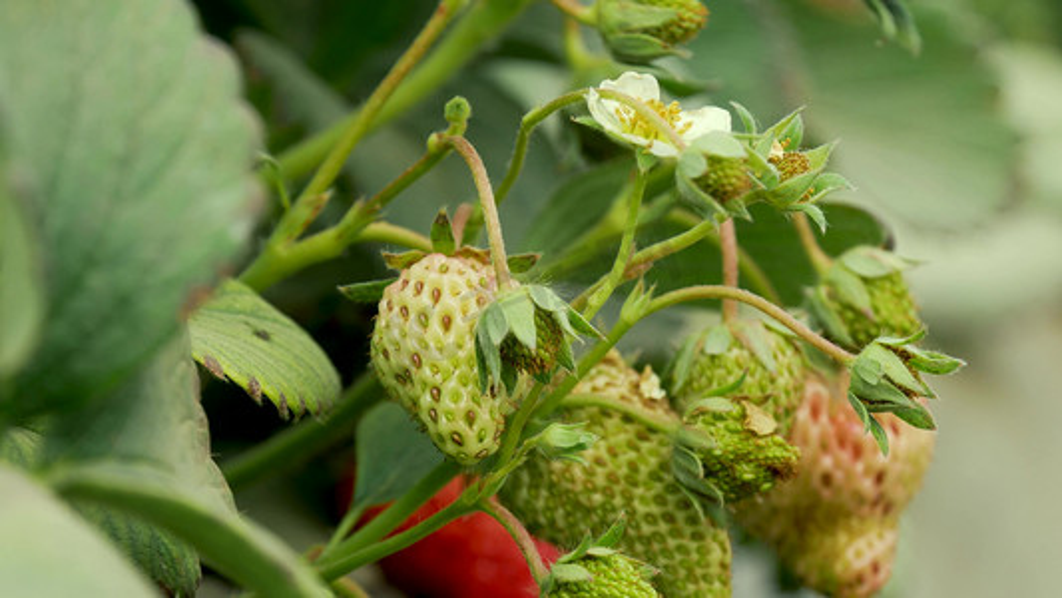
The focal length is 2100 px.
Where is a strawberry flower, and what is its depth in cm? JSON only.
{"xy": [644, 128], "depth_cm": 30.5}
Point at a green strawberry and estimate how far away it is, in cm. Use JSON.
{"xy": [441, 353], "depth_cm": 30.2}
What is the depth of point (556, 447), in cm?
29.5
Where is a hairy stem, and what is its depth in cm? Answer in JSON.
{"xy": [758, 305], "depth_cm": 30.9}
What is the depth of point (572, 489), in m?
0.329
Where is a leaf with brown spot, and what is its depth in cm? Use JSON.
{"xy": [262, 351], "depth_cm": 32.4}
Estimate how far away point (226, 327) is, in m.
0.325
